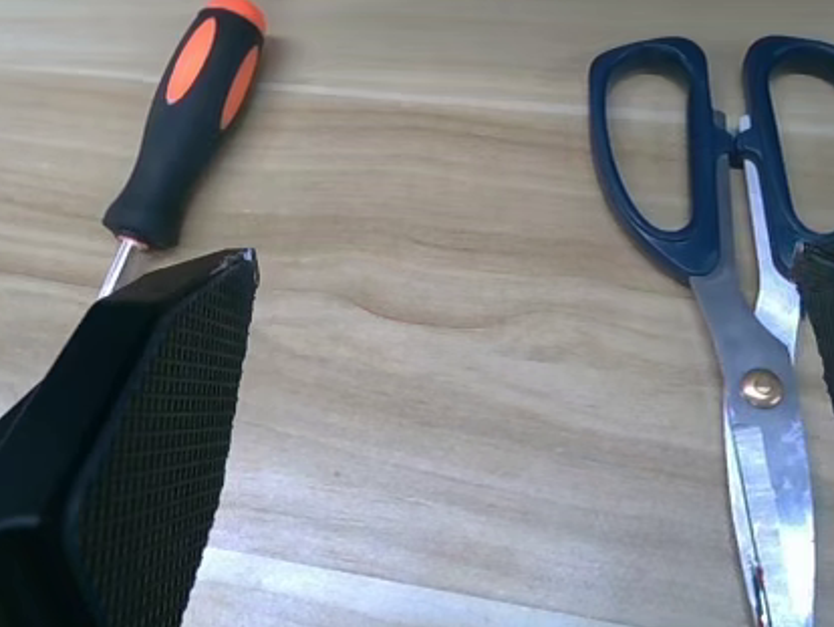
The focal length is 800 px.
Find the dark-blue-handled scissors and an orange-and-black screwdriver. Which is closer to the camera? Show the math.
Dark-blue-handled scissors: at (762, 422), depth ≈ 19.4 cm
Orange-and-black screwdriver: at (186, 115), depth ≈ 24.9 cm
Compare the depths: 19.4 < 24.9
Closer: dark-blue-handled scissors
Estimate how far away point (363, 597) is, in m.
0.188
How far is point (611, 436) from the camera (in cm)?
19.9
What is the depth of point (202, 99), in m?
0.251
